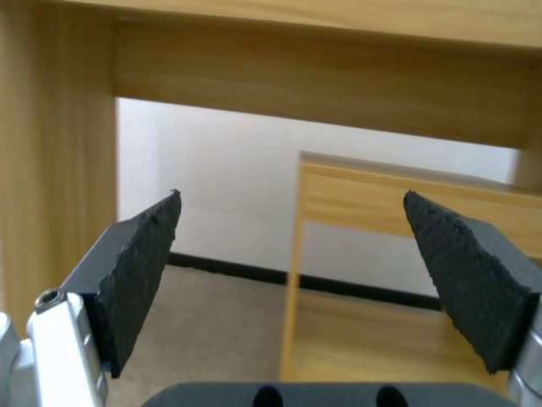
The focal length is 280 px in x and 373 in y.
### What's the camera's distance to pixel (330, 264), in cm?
Pixel (330, 264) sits 125.9 cm from the camera.

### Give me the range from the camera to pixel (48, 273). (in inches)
The distance from the camera to pixel (48, 273) is 27.3 in.

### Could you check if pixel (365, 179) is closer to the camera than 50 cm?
yes

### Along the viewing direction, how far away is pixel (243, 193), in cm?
Pixel (243, 193) appears at a camera distance of 130.1 cm.

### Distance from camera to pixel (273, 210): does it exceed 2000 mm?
no

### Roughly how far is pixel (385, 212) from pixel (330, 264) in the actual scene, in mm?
The real-world distance between pixel (385, 212) and pixel (330, 264) is approximately 878 mm.

